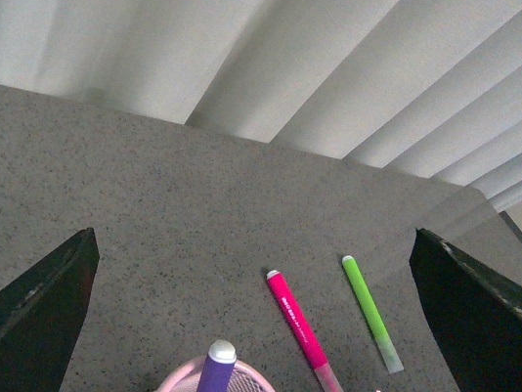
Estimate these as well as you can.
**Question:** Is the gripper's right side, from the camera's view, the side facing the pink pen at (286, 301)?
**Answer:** yes

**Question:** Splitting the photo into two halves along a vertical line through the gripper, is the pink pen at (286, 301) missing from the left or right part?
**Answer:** left

